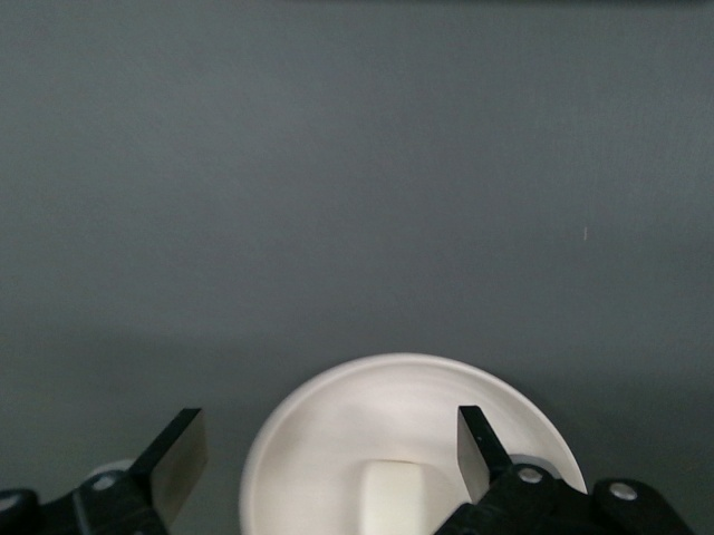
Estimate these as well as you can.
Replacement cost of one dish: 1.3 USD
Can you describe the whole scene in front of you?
I see a plain grey surface, with a round, pale plate partly in view at the bottom of the image. A whitish block-shaped object is on the plate, and the two dark fingers of my gripper reach in from the bottom left and bottom right.
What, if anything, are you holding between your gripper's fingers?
I'm not holding anything between my fingers.
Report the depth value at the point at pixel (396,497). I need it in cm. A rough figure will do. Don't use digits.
Twenty-seven centimetres
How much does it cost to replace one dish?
1.3 USD
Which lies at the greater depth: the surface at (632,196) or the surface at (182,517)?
The surface at (182,517)
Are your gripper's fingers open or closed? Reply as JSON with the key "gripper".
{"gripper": "open"}
